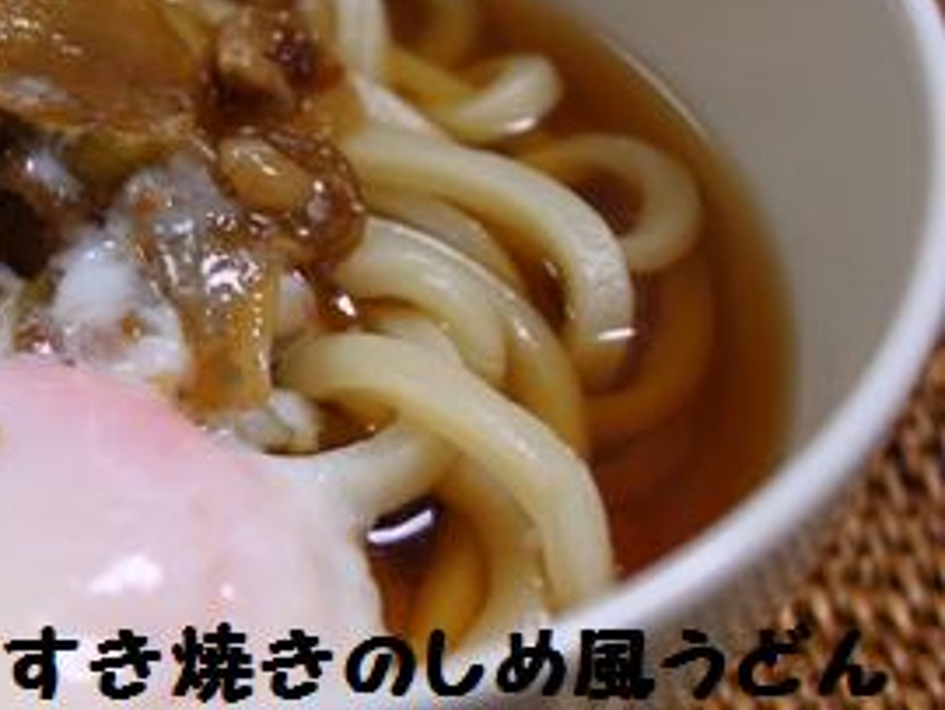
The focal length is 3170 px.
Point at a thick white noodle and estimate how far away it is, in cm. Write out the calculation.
Pixel: (474, 438)
Edge pixels: (320, 337), (610, 550)
Size in the image = sqrt((610 - 320)^2 + (550 - 337)^2) = 360 px
Real size: about 3.3 cm
Depth = focal length * real size / size in the image = 3170 * 3.3 / 360 = 29.1 cm
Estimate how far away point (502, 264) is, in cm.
32.2
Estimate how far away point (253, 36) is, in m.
0.31
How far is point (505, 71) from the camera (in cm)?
34.6
